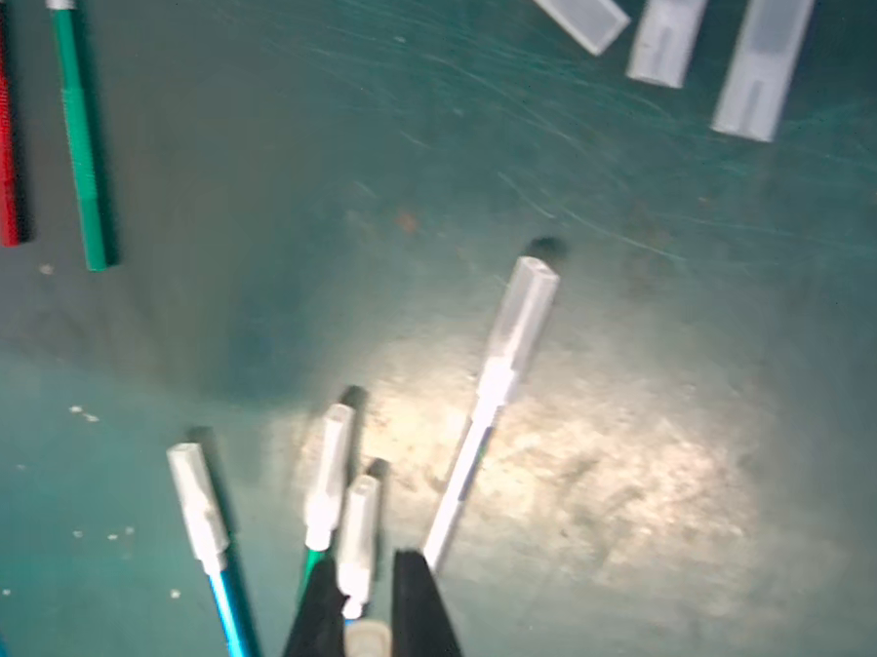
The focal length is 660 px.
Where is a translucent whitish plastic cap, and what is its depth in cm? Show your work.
Pixel: (337, 427)
Edges: (313, 551), (345, 404)
Size in pixels = √((345 - 313)² + (551 - 404)²) = 150 px
Actual size ≈ 5.2 cm
Distance from the camera = focal length · actual size / size in pixels = 660 · 5.2 / 150 = 22.9 cm
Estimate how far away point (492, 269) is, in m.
0.194
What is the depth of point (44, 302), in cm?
28.1
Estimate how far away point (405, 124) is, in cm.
19.9
